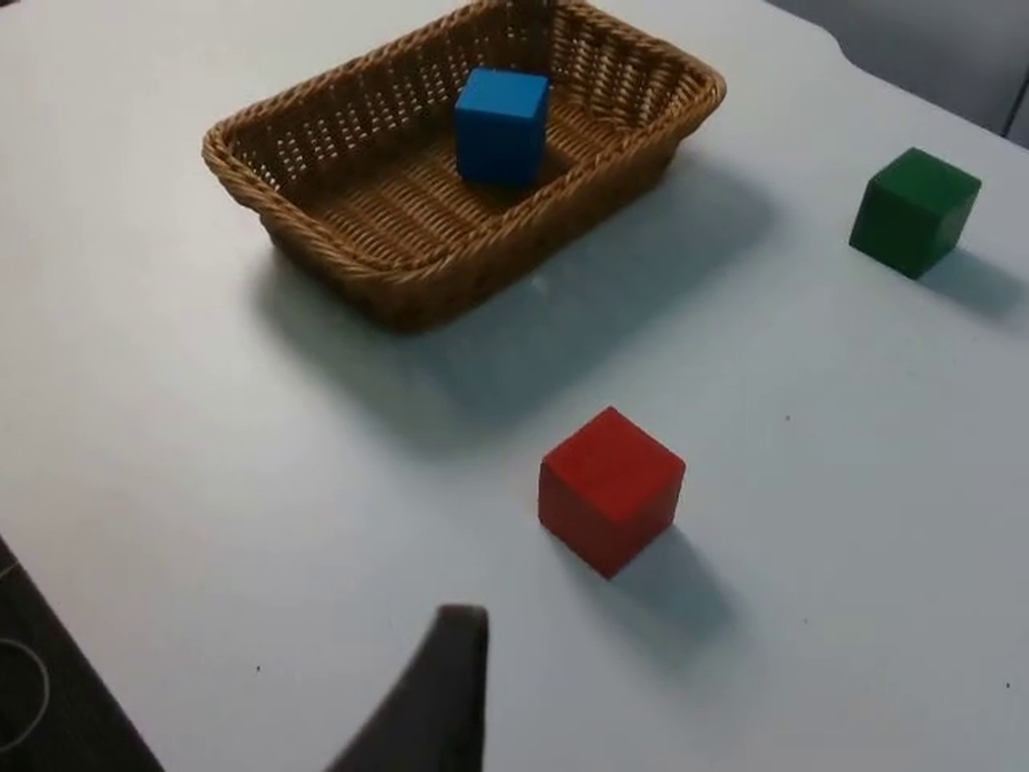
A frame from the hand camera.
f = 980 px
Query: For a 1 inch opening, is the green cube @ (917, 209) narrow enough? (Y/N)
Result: N.
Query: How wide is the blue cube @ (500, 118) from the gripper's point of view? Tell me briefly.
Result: I'd say 2.3 inches.
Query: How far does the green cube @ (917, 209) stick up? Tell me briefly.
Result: It stands 2.0 inches high.
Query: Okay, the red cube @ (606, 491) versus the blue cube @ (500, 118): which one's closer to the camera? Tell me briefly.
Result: The red cube, I think.
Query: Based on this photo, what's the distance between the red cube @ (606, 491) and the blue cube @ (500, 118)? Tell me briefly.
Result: Looks like 11.0 inches.
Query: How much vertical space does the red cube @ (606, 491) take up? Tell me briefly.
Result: Its top is 2.0 inches up.
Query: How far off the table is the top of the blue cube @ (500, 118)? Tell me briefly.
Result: Its top is 2.6 inches up.
